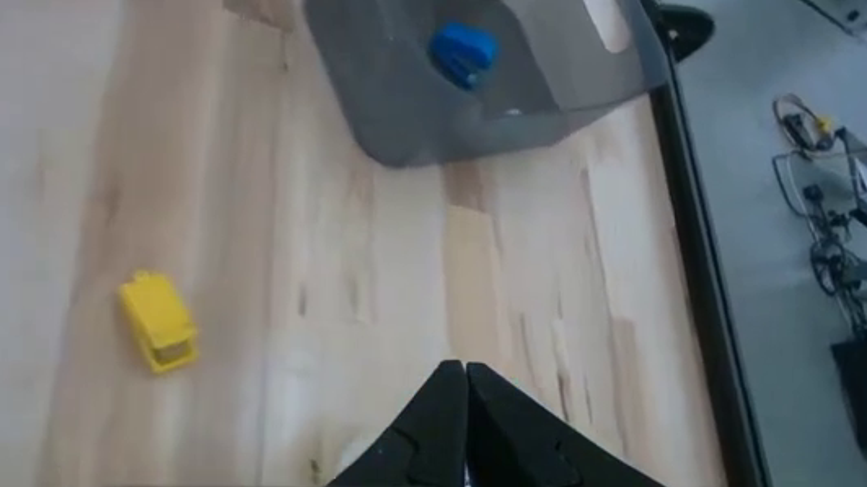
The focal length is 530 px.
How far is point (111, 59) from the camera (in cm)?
24.1
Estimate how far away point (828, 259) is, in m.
2.546
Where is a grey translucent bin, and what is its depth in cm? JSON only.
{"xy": [556, 80], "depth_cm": 38.6}
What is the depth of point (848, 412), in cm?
225.3
